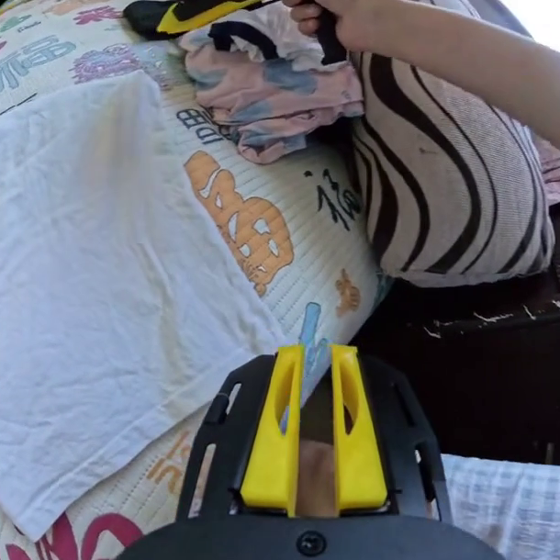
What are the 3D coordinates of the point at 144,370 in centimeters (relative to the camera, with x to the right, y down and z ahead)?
(-13.2, 7.8, 21.9)

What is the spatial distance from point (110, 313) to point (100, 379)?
61mm

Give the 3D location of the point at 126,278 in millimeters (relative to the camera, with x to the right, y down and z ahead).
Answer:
(-153, -8, 238)

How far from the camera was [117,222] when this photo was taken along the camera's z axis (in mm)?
250

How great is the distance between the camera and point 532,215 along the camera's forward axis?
26.5cm

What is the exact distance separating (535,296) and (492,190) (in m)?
0.17

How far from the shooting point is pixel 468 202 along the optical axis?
0.27 m

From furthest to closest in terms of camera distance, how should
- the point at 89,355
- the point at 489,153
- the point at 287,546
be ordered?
the point at 489,153 → the point at 89,355 → the point at 287,546

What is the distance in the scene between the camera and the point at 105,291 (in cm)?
22.3

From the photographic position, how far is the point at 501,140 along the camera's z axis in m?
0.26

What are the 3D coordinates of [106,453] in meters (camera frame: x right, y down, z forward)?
(-0.169, 0.144, 0.172)

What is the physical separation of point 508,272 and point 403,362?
257 mm

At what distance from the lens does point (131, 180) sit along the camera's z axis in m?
0.27

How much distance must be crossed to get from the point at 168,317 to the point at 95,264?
0.09m

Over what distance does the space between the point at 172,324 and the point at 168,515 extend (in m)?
0.20

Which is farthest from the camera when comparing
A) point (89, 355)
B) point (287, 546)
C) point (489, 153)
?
point (489, 153)

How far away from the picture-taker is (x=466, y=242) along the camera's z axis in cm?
28.0

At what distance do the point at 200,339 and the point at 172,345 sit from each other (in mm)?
30

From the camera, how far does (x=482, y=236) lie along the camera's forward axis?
0.895 feet

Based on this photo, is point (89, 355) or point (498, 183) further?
point (498, 183)

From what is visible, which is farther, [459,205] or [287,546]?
[459,205]

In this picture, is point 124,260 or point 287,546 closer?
point 287,546

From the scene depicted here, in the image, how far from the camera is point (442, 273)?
0.32 meters
